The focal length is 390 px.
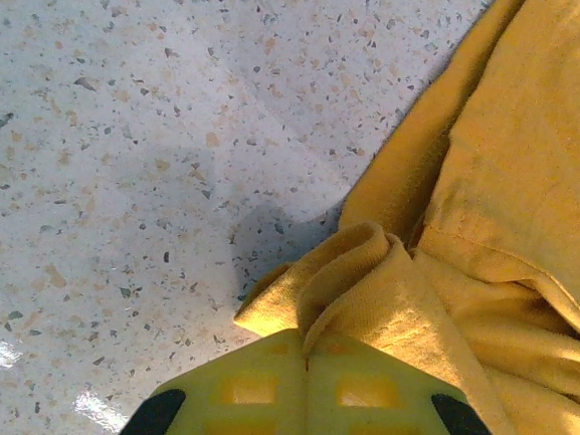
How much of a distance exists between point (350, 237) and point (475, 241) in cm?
6.8

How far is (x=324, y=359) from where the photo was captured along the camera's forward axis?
7.5cm

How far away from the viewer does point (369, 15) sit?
135 mm

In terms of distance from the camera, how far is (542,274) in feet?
0.523

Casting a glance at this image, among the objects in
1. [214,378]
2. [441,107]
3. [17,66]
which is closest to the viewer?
[214,378]

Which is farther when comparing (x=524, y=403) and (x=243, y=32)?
(x=524, y=403)

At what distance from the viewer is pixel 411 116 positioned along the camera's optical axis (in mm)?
142

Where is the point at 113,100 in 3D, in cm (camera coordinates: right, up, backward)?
(-5.2, 3.4, -11.5)

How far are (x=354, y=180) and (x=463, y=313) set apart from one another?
0.070m

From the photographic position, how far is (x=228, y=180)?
0.415 ft

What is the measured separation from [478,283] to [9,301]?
0.160 meters

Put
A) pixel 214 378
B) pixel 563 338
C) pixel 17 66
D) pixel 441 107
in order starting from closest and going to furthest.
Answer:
pixel 214 378
pixel 17 66
pixel 441 107
pixel 563 338

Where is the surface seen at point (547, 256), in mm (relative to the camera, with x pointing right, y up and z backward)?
(110, -17, -163)

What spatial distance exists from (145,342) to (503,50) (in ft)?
0.550

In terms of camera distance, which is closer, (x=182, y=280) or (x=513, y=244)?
(x=182, y=280)

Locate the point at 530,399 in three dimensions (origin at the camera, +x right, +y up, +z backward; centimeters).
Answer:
(10.0, -7.6, -16.1)

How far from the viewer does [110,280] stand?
11.9cm

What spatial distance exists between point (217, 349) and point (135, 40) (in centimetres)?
9.9

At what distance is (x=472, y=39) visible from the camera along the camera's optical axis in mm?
146

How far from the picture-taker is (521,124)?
0.513ft

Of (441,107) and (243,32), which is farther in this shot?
(441,107)

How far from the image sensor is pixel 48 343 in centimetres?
11.6

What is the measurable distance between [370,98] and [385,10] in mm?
32
